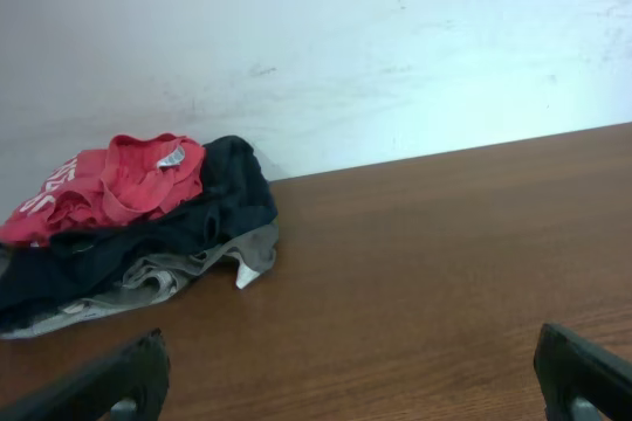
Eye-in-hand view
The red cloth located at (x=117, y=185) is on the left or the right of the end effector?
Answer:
left
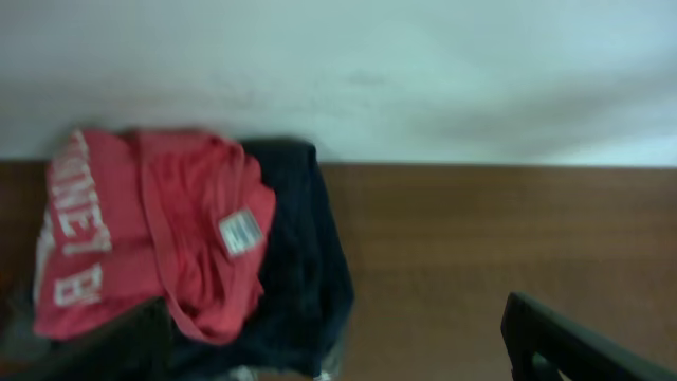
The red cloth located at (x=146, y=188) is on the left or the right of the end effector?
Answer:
left
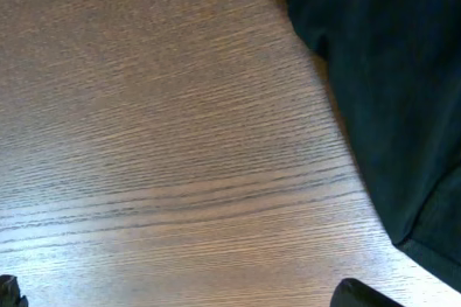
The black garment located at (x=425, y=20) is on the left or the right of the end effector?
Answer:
right
